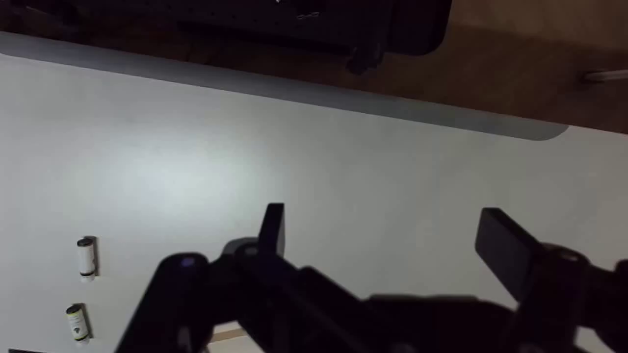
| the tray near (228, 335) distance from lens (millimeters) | 695 |
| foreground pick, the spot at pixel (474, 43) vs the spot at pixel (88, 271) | spot at pixel (88, 271) |
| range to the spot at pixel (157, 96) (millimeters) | 596 |
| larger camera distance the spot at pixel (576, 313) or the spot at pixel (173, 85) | spot at pixel (173, 85) |
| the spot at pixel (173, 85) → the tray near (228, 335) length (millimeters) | 473 |
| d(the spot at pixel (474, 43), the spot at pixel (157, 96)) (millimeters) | 1151 |
